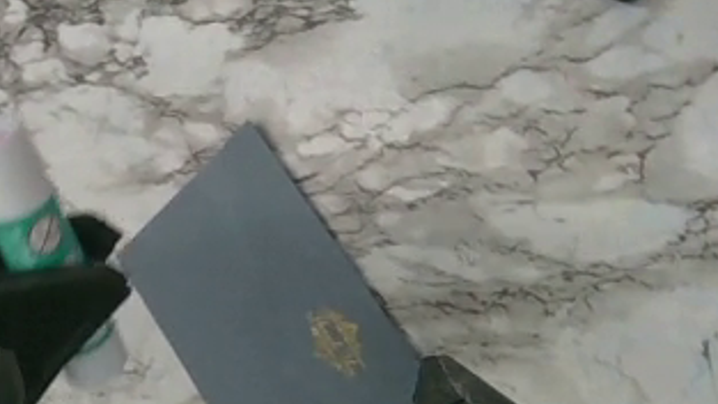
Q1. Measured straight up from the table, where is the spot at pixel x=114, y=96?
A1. 0 millimetres

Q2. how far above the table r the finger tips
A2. 253 millimetres

